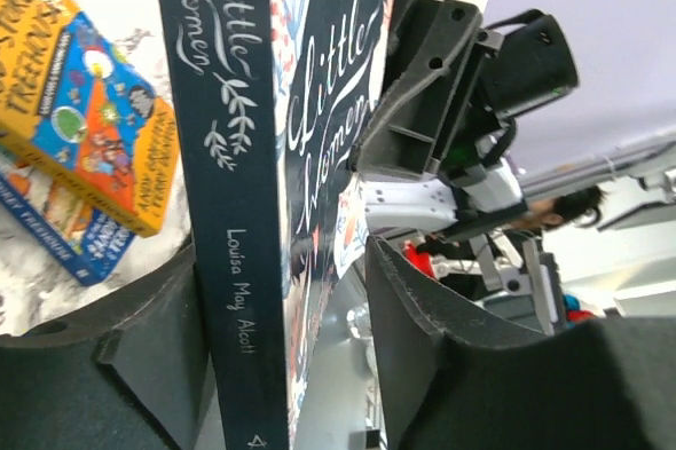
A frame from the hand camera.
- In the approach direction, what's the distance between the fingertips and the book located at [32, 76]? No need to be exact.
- 18 cm
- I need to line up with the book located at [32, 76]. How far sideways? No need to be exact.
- 19 cm to the left
